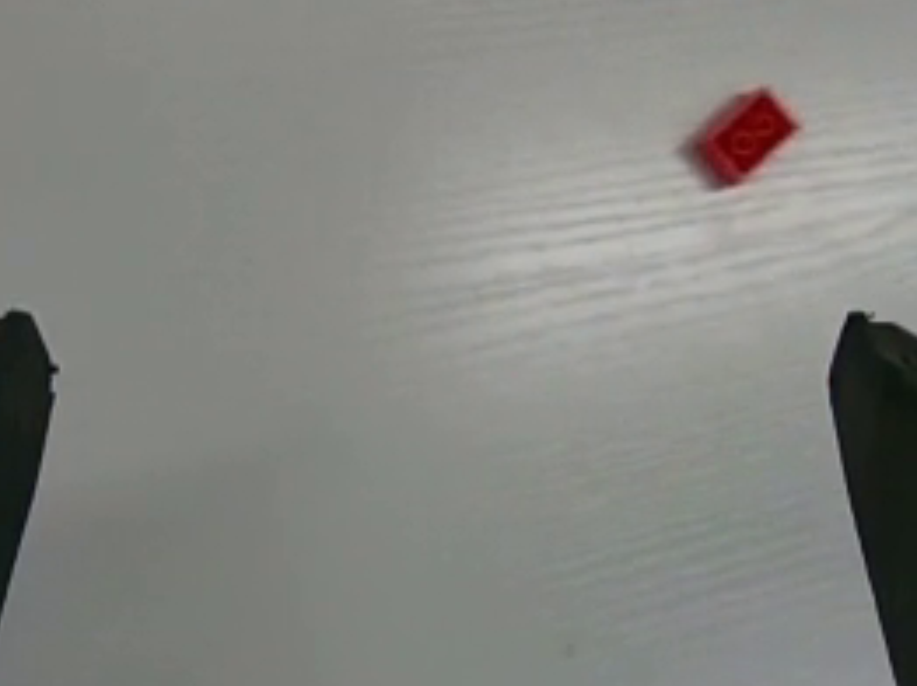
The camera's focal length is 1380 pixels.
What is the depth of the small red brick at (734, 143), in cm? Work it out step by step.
Real size ≈ 2.9 cm
Edges: (701, 176), (778, 100)
Size in the image = sqrt((778 - 701)^2 + (176 - 100)^2) = 108 px
Depth = focal length * real size / size in the image = 1380 * 2.9 / 108 = 37.1 cm
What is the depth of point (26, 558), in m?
0.327
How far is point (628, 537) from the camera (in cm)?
35.5
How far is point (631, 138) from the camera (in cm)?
37.0
